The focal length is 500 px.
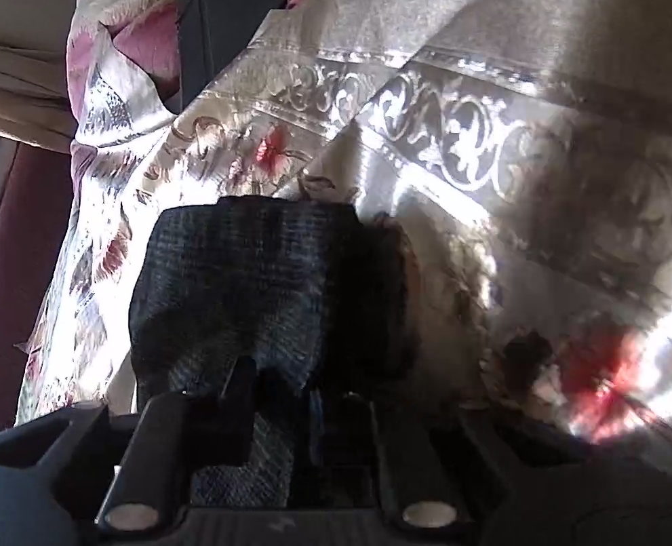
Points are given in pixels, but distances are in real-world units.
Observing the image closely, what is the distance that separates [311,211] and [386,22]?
7.4cm

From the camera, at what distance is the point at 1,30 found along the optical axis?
5.395ft

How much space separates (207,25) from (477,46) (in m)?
0.26

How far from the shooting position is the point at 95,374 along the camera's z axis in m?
0.50

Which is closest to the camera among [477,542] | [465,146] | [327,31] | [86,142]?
[477,542]

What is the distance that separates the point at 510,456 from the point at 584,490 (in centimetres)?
1.3

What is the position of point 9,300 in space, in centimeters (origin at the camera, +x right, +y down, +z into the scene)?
(-149.3, 14.6, 197.2)

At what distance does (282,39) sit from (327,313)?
15.3 centimetres

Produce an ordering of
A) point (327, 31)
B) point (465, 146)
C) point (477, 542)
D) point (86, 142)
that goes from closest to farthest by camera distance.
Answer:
1. point (477, 542)
2. point (465, 146)
3. point (327, 31)
4. point (86, 142)

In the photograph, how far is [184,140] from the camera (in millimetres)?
294

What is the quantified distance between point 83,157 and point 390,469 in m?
0.81

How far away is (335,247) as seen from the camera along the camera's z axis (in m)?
0.12

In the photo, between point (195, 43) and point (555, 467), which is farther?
point (195, 43)

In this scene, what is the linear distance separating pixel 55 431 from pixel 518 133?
10.4cm

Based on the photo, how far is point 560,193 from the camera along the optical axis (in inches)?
3.41

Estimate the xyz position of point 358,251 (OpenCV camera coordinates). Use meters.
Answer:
(0.006, -0.005, 0.130)

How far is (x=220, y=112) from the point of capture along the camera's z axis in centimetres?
25.8

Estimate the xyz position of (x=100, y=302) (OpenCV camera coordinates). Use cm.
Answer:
(-28.5, 3.9, 56.6)

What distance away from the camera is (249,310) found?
0.15m

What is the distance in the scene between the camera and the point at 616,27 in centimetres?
7.3

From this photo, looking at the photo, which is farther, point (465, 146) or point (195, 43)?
point (195, 43)

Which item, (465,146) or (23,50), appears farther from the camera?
(23,50)

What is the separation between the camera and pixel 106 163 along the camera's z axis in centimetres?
63.0
